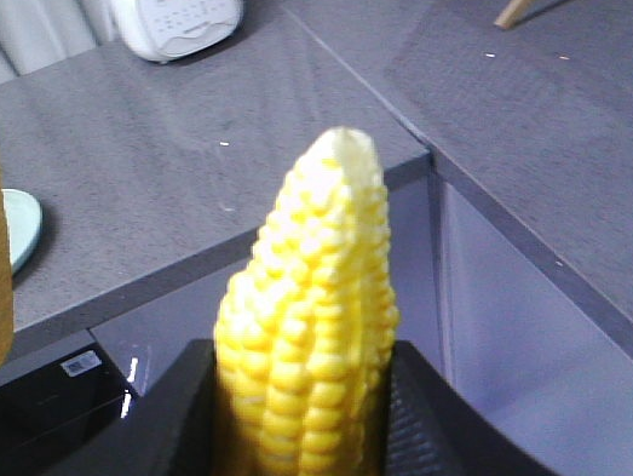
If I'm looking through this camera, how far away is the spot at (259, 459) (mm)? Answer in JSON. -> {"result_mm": 106}
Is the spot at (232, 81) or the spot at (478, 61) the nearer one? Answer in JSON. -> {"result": "spot at (478, 61)"}
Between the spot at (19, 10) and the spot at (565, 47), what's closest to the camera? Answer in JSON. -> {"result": "spot at (565, 47)"}
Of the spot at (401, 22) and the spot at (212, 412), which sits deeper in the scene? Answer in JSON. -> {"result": "spot at (401, 22)"}
